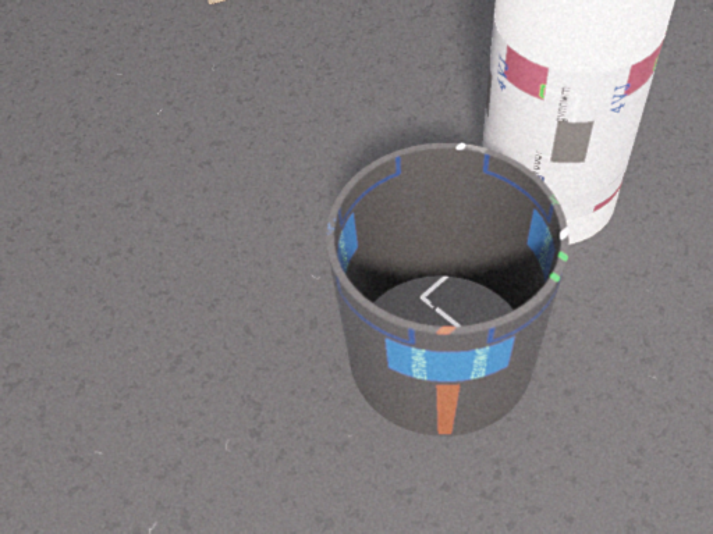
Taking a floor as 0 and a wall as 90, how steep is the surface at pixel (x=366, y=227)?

88°.

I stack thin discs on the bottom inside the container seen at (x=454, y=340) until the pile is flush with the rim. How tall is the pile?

2.5 in.

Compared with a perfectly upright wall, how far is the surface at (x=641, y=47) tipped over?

0°.

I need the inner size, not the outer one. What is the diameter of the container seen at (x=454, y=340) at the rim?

2.5 in.

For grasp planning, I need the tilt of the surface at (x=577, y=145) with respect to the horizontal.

90°.

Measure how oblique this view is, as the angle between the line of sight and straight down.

36°.

